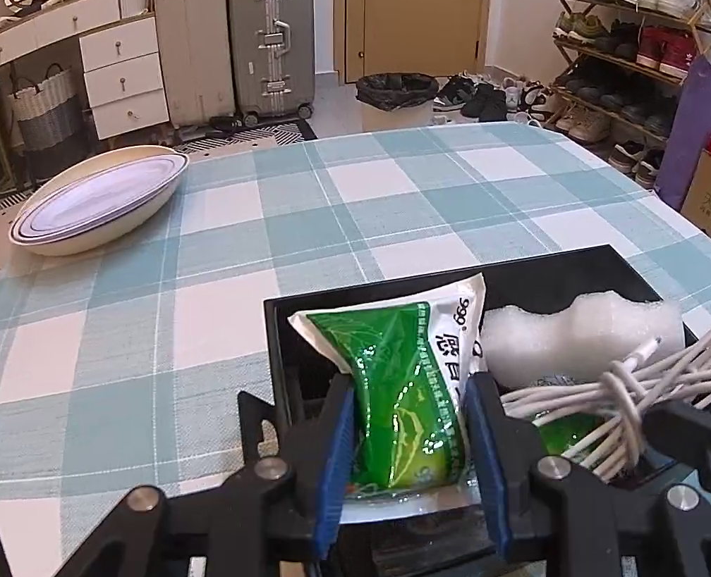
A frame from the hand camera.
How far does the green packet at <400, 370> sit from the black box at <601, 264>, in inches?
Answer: Best guess: 5.6 in.
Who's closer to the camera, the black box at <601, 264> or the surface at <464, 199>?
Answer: Should be the black box at <601, 264>.
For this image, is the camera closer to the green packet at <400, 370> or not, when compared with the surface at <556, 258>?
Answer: Yes
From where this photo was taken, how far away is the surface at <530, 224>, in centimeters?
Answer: That's 34.9 cm.
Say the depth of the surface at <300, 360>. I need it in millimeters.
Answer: About 180 mm from the camera.
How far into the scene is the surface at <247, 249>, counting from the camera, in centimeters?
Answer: 33.3 cm or so.
